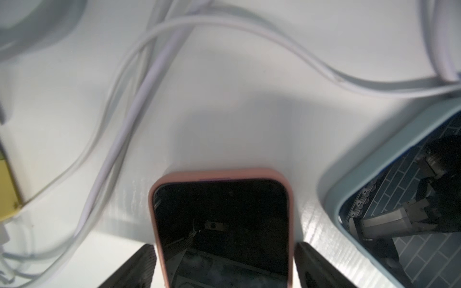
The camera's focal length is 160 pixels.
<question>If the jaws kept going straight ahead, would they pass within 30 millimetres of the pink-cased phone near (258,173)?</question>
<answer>Nope.</answer>
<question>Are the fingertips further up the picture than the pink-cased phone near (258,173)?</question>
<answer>Nope.</answer>
